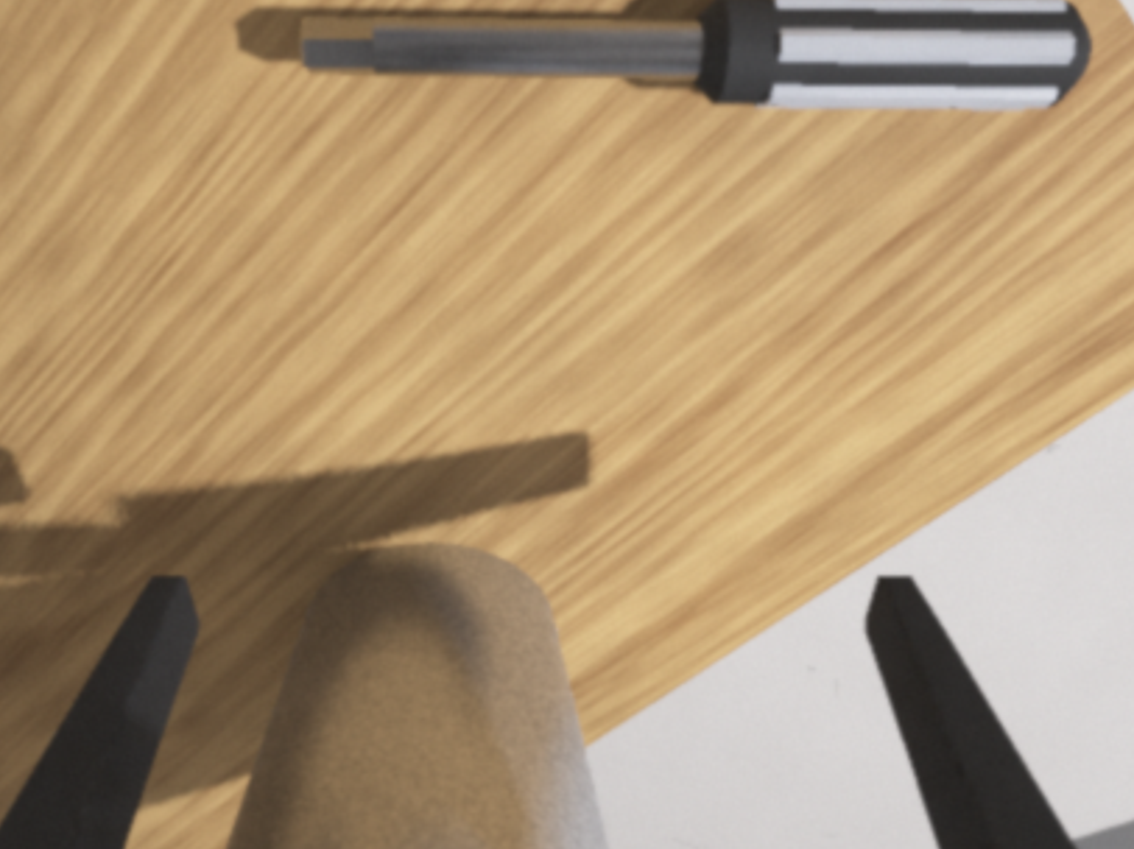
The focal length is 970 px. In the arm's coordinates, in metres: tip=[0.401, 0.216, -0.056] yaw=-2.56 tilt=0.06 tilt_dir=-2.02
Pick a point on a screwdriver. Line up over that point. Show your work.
Screwdriver: pixel (755, 48)
Going straight down, the gripper lands at: (521, 429)
Offset right in the image: about 0.033 m
Offset up in the image: about 0.077 m
Image right, in the arm's axes = (cos(yaw), sin(yaw)) = (cos(-2.56), sin(-2.56)) = (-0.836, -0.549)
Image up, in the arm's axes = (-sin(yaw), cos(yaw)) = (0.549, -0.836)
Move = offset right * image right + offset up * image up = 0.033 * (-0.836, -0.549) + 0.077 * (0.549, -0.836) = (0.015, -0.082) m
New position = tip + move = (0.401, 0.216) + (0.015, -0.082) = (0.416, 0.134) m
Distance to move = sqrt(0.015^2 + (-0.082)^2) = 0.083 m
Lined up to begin with (within 0.02 m)? 0.083 >= 0.02, so no
